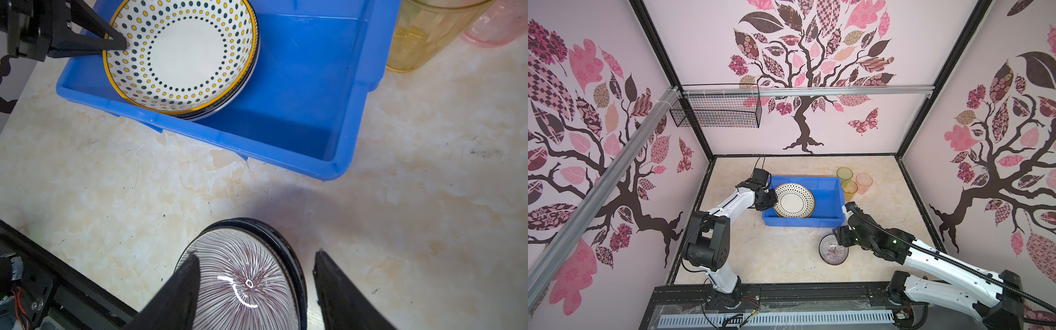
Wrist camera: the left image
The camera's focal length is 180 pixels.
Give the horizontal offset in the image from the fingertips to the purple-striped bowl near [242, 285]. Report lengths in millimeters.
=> left 11mm
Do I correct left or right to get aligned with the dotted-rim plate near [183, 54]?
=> left
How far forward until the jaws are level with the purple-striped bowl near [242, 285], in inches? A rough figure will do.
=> around 2in
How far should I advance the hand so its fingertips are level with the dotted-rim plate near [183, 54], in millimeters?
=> around 251mm
